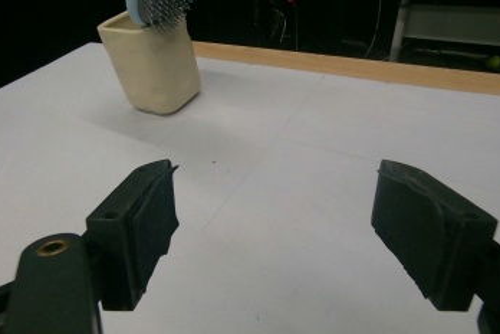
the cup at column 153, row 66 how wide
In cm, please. approximately 9.7 cm
